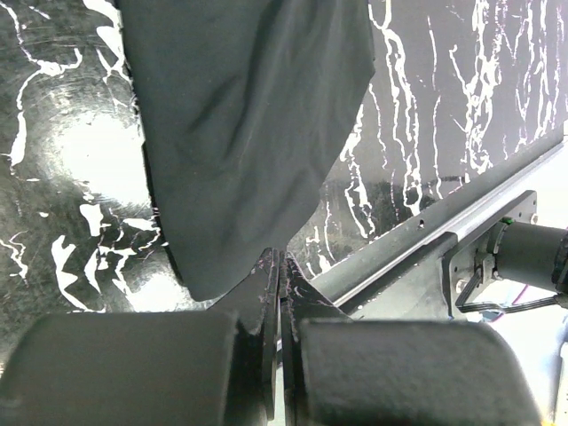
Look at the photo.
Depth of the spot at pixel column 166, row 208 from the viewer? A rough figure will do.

17cm

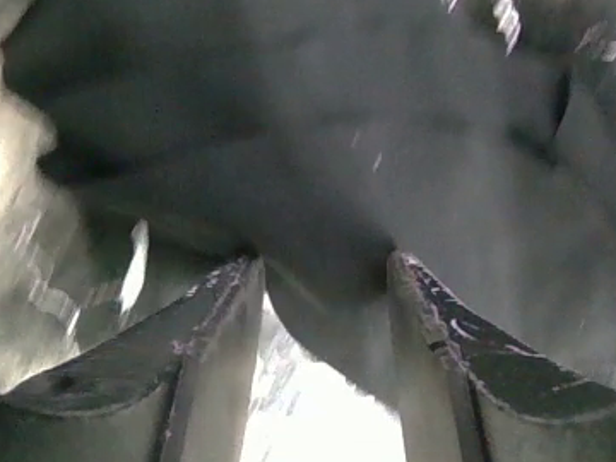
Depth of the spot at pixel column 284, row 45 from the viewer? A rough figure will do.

14cm

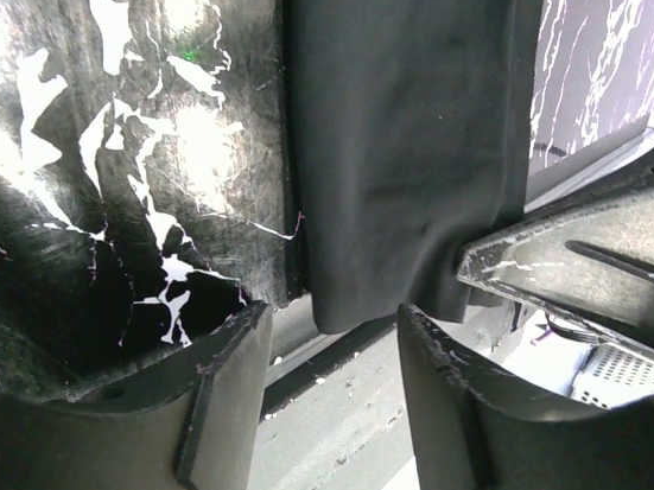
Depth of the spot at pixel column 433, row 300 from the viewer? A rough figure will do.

20cm

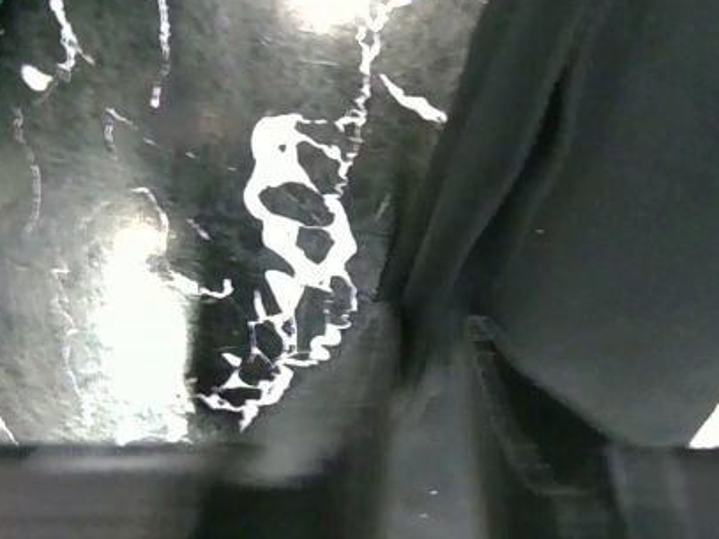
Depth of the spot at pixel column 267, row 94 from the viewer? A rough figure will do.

14cm

